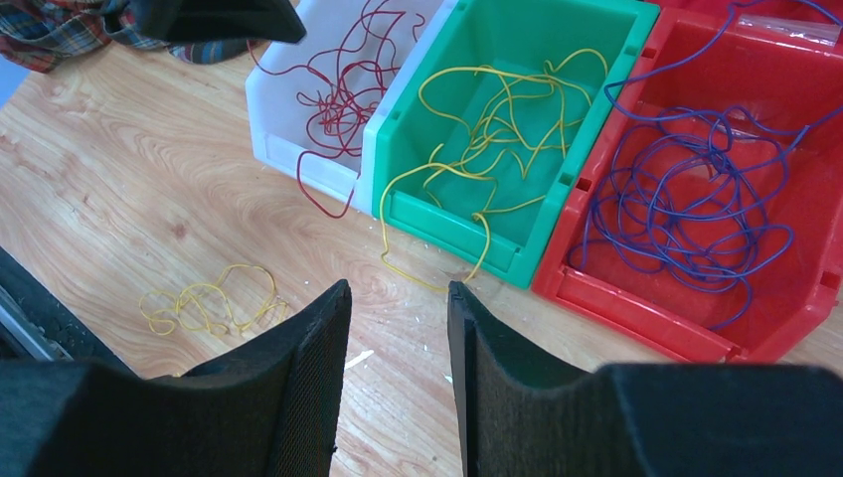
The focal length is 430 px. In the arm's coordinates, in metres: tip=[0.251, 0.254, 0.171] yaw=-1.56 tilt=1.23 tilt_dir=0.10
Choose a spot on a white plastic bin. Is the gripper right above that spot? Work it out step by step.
White plastic bin: at (279, 116)
Spot straight below the gripper: (464, 341)
Gap right in the image ≈ -0.134 m
Gap up in the image ≈ 0.173 m
Image right, in the arm's axes = (cos(yaw), sin(yaw)) = (cos(-1.56), sin(-1.56)) = (0.011, -1.000)
Image up, in the arm's axes = (-sin(yaw), cos(yaw)) = (1.000, 0.011)
Move = gap right · image right + gap up · image up = -0.134 · (0.011, -1.000) + 0.173 · (1.000, 0.011) = (0.172, 0.136) m
Goal = tip + move = (0.251, 0.254) + (0.172, 0.136) = (0.423, 0.390) m
Length of the move = √(0.172² + 0.136²) = 0.219 m
Lined up (within 0.02 m)? 0.219 ≥ 0.02, so no
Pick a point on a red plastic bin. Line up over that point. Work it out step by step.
Red plastic bin: at (776, 79)
Spot straight below the gripper: (464, 341)
Gap right in the image ≈ 0.190 m
Gap up in the image ≈ 0.132 m
Image right, in the arm's axes = (cos(yaw), sin(yaw)) = (cos(-1.56), sin(-1.56)) = (0.011, -1.000)
Image up, in the arm's axes = (-sin(yaw), cos(yaw)) = (1.000, 0.011)
Move = gap right · image right + gap up · image up = 0.190 · (0.011, -1.000) + 0.132 · (1.000, 0.011) = (0.134, -0.189) m
Goal = tip + move = (0.251, 0.254) + (0.134, -0.189) = (0.385, 0.065) m
Length of the move = √(0.134² + (-0.189)²) = 0.232 m
Lined up already (within 0.02 m)? 0.232 ≥ 0.02, so no
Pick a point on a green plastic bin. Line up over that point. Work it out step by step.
Green plastic bin: at (504, 34)
Spot straight below the gripper: (464, 341)
Gap right in the image ≈ 0.044 m
Gap up in the image ≈ 0.219 m
Image right, in the arm's axes = (cos(yaw), sin(yaw)) = (cos(-1.56), sin(-1.56)) = (0.011, -1.000)
Image up, in the arm's axes = (-sin(yaw), cos(yaw)) = (1.000, 0.011)
Move = gap right · image right + gap up · image up = 0.044 · (0.011, -1.000) + 0.219 · (1.000, 0.011) = (0.219, -0.042) m
Goal = tip + move = (0.251, 0.254) + (0.219, -0.042) = (0.470, 0.212) m
Length of the move = √(0.219² + (-0.042)²) = 0.223 m
Lined up already (within 0.02 m)? 0.223 ≥ 0.02, so no
